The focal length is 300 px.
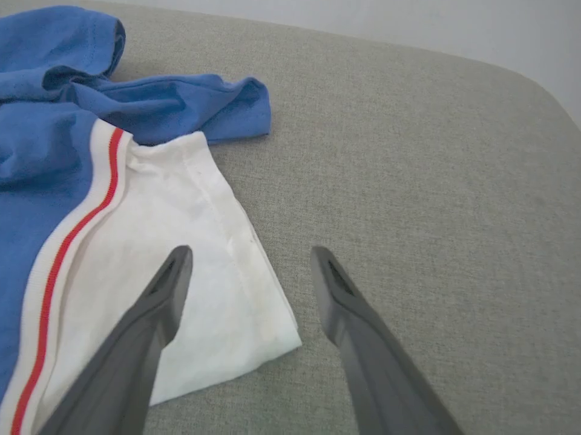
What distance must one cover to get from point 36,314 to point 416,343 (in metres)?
0.186

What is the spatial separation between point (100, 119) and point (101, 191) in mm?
39

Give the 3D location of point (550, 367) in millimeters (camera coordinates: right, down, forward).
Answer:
(144, 84, 177)

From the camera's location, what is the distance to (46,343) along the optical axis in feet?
0.375

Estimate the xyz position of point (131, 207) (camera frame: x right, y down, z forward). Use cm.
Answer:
(-8.6, -0.5, 15.3)

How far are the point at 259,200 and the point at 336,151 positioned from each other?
76 mm

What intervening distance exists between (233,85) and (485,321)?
21.1cm

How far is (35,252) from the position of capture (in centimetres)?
12.6

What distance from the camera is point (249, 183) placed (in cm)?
19.6

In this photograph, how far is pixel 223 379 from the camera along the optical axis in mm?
139

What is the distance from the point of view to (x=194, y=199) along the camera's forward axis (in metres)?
0.163

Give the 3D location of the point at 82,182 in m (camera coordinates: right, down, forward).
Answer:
(-0.112, -0.019, 0.148)

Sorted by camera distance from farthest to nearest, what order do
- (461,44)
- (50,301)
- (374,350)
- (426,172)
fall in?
(461,44)
(426,172)
(50,301)
(374,350)

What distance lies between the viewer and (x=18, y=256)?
124 mm

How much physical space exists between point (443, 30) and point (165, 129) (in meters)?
0.509

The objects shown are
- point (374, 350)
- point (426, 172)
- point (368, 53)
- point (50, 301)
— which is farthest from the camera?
point (368, 53)

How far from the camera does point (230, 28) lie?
12.61 inches

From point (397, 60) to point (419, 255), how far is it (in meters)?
0.249

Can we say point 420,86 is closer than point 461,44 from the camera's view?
Yes

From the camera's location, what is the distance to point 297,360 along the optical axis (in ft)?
0.494

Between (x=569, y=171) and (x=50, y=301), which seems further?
(x=569, y=171)

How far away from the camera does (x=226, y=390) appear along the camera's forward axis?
5.46 inches

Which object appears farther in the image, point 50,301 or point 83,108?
point 83,108
